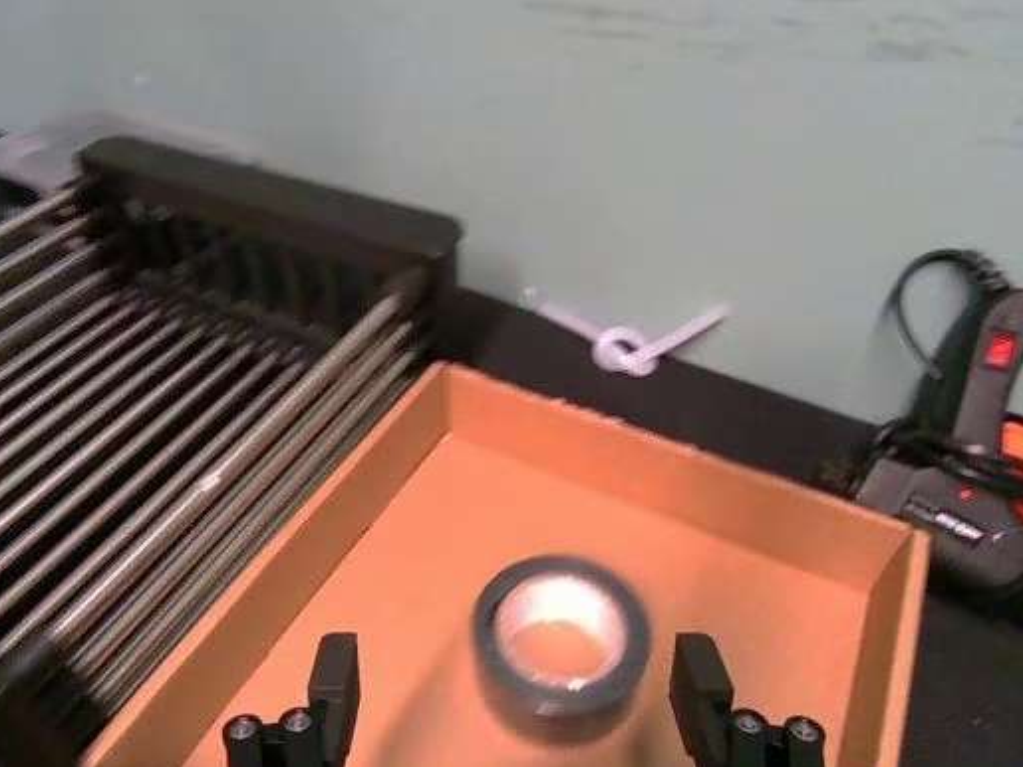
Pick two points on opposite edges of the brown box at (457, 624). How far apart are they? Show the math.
Real size ≈ 22.5 cm
Edges: (201, 621), (916, 630)
Apparent size = √((916 − 201)² + (630 − 621)²) = 715 px
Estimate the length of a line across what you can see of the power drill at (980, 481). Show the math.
Real size ≈ 13.4 cm
Edges: (965, 252), (989, 608)
Apparent size = √((989 − 965)² + (608 − 252)²) = 357 px
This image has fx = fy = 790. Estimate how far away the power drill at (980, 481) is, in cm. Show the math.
Depth = focal length × real size / apparent size = 790 × 13.4 / 357 = 29.7 cm
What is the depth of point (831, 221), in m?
0.319
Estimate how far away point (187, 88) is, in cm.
48.2
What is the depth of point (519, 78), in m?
0.356
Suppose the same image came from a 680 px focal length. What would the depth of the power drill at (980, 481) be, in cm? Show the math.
Depth = focal length × real size / apparent size = 680 × 13.4 / 357 = 25.5 cm
